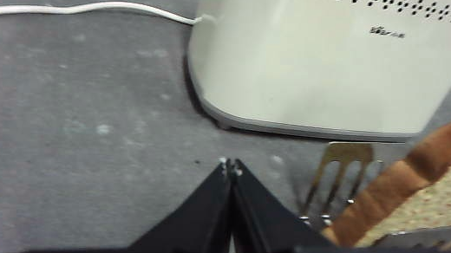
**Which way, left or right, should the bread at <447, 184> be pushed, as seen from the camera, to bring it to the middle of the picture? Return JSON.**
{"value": "left"}

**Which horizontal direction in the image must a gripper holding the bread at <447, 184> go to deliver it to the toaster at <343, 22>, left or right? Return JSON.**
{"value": "left"}

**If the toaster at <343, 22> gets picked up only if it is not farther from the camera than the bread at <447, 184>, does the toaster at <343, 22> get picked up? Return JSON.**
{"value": "no"}

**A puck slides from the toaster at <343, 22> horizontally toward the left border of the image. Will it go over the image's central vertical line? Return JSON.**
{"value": "yes"}

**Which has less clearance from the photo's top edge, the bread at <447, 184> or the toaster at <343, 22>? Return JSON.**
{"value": "the toaster"}

